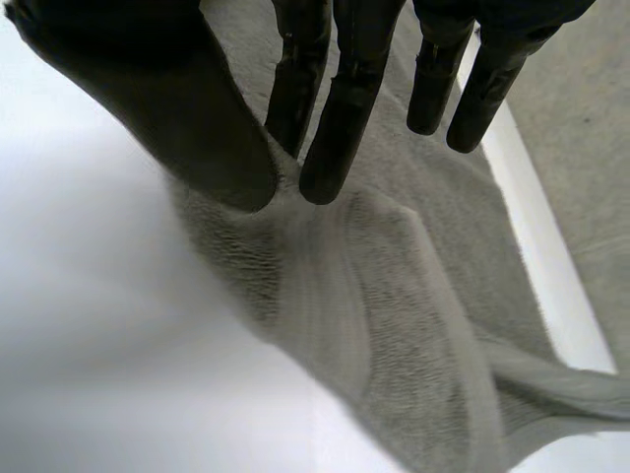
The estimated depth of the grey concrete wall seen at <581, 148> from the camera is 63.7 centimeters.
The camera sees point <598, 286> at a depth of 56.0 centimeters.
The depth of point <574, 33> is 70.9 centimeters.
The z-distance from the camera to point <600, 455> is 36.5 centimeters.
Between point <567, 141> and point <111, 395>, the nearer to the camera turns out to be point <111, 395>.
